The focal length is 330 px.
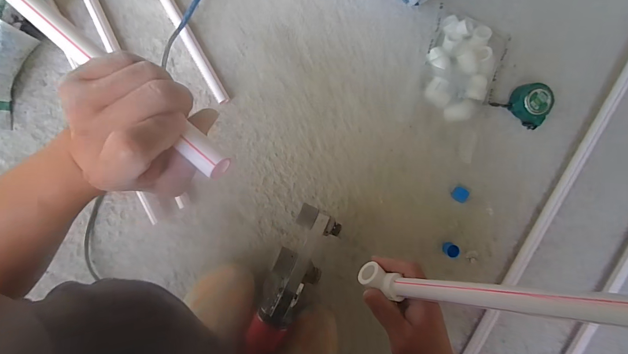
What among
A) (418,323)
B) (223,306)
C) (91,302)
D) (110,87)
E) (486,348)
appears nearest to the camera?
(91,302)

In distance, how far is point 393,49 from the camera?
57.5 cm

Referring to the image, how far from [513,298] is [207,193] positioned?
18.14 inches

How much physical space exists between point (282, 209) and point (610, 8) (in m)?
0.705

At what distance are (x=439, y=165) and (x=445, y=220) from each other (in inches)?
3.84

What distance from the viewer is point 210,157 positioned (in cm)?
21.7

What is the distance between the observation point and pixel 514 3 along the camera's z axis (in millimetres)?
610

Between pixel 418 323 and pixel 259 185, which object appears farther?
pixel 259 185

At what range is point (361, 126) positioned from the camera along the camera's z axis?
57.8 centimetres

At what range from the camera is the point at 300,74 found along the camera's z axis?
564 mm

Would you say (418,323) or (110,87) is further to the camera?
(418,323)

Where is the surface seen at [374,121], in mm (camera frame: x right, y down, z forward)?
(107, -98, 577)

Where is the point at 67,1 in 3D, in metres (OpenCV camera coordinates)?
(-0.412, -0.292, 0.542)

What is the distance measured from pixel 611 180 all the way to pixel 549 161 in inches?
7.59

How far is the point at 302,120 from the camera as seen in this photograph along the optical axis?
570 millimetres

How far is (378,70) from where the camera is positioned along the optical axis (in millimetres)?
576

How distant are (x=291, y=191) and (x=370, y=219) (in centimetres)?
14.7

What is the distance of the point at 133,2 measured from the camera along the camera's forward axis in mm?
550

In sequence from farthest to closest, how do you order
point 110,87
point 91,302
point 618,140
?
point 618,140
point 110,87
point 91,302

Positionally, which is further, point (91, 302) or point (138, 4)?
point (138, 4)

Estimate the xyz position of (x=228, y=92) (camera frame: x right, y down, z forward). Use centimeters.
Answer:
(-14.6, -14.4, 56.0)

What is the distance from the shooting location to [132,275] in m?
0.568

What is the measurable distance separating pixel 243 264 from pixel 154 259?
15.4 centimetres
